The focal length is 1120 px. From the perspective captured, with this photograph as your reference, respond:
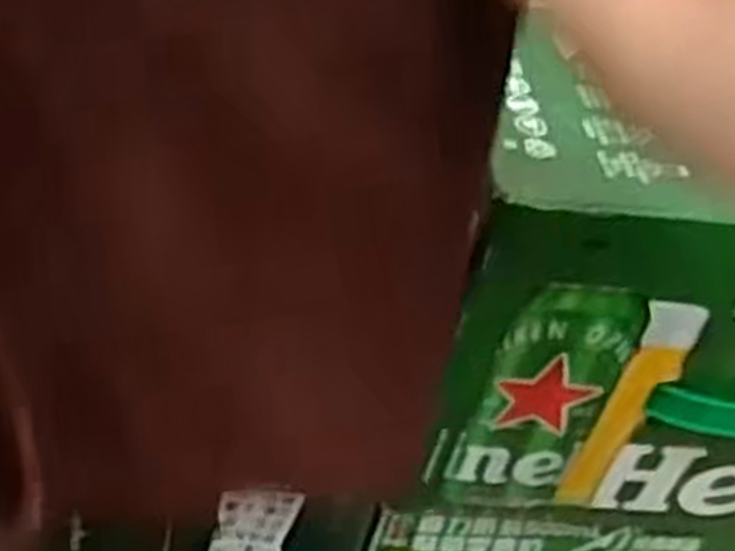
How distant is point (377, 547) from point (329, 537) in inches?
1.18

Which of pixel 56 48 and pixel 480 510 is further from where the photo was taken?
pixel 480 510

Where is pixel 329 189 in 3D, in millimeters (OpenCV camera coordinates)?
(-10, -22, 279)

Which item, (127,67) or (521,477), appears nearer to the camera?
(127,67)

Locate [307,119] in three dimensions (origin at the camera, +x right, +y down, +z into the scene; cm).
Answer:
(-1.5, -3.8, 26.9)

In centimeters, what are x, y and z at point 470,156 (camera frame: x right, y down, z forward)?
(2.6, -3.2, 30.1)

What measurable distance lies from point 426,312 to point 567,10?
107mm

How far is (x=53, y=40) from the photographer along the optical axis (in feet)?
0.797

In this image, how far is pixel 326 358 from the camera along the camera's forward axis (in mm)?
307

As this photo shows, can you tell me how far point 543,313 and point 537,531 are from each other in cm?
14.6

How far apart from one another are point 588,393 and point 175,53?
0.800 feet

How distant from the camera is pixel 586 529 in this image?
522 mm

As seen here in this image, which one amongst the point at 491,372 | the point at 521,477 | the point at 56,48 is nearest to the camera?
the point at 56,48

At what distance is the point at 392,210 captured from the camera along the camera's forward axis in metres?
0.292

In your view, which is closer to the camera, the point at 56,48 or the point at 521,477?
the point at 56,48

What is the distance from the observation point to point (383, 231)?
29.4cm

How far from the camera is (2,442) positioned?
24.4 centimetres

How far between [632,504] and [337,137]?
11.29 inches

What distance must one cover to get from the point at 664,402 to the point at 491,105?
0.190 metres

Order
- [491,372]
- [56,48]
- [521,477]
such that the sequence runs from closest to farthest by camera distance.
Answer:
[56,48]
[491,372]
[521,477]

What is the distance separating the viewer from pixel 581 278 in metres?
0.402

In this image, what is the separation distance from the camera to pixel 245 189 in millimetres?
273

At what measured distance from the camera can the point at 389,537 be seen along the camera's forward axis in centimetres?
51.4
